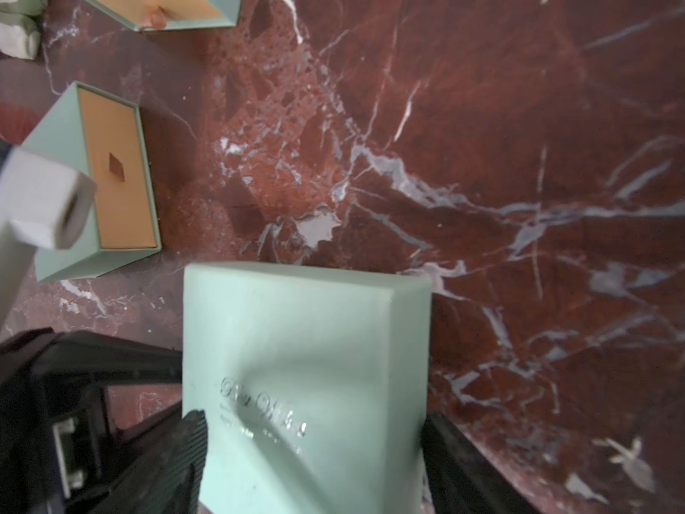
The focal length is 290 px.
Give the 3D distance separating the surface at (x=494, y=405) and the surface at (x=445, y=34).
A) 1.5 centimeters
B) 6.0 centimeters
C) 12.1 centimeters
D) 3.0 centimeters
C
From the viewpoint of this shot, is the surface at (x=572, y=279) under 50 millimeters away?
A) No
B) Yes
A
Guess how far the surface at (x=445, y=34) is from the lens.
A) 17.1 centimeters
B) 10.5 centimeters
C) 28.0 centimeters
B
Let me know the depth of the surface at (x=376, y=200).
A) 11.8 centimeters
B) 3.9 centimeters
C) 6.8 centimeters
A
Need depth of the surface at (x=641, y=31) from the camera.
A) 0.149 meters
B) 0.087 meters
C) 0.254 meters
B
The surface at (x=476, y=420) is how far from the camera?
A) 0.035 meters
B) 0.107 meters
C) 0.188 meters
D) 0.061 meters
B
